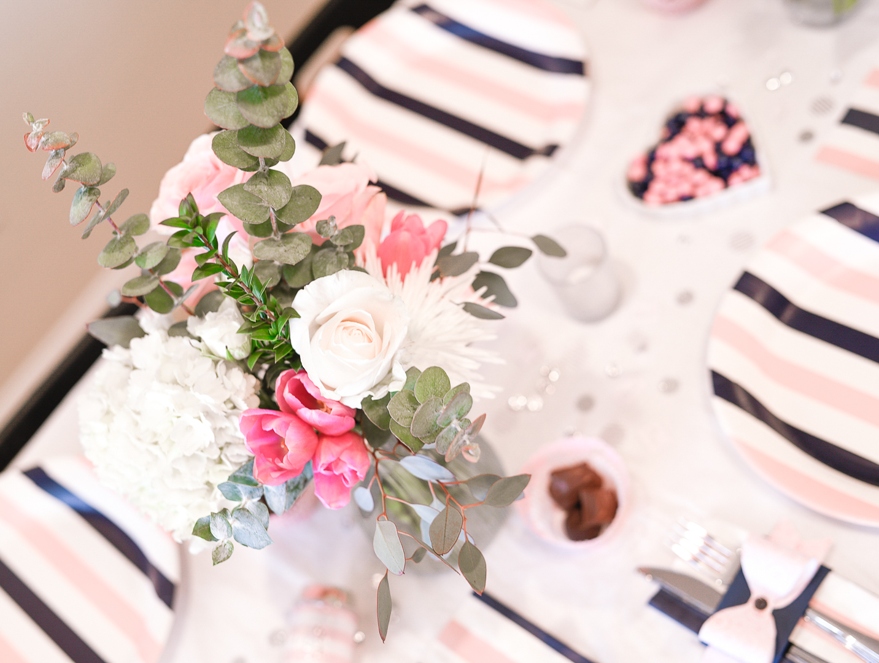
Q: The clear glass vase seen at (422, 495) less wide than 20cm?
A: yes
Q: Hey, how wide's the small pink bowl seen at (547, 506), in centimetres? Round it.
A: 9
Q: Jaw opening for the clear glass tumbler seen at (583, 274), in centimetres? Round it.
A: 5
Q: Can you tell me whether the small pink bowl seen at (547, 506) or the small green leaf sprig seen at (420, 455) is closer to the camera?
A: small green leaf sprig
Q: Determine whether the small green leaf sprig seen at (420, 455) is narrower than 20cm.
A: yes
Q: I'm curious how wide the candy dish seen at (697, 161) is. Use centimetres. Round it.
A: 13
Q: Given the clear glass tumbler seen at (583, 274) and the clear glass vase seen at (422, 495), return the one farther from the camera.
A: clear glass tumbler
